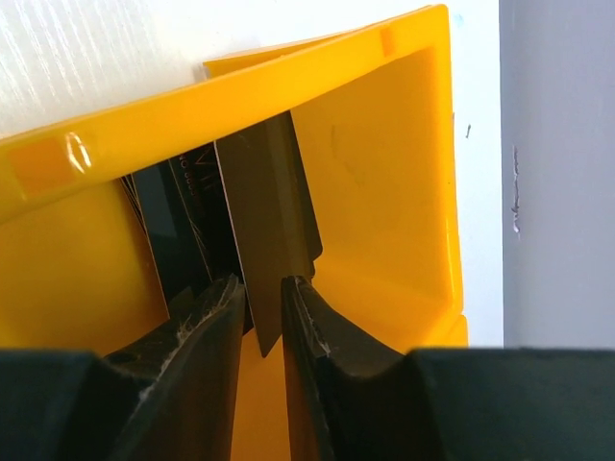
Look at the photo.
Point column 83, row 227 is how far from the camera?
12.7 centimeters.

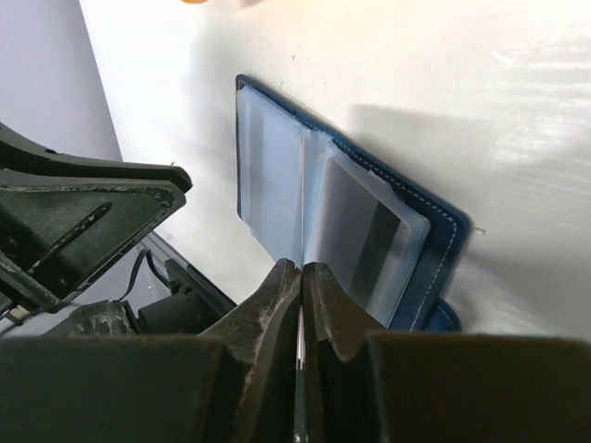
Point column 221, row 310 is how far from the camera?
40.8 centimeters.

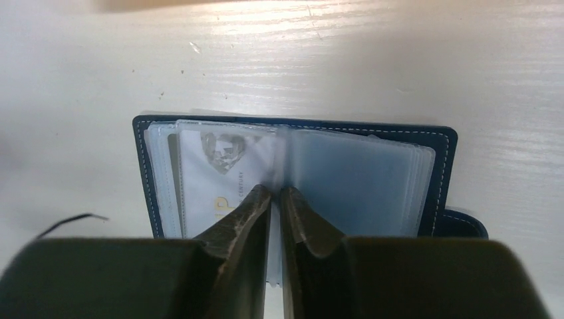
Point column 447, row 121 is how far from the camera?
13.0 centimeters.

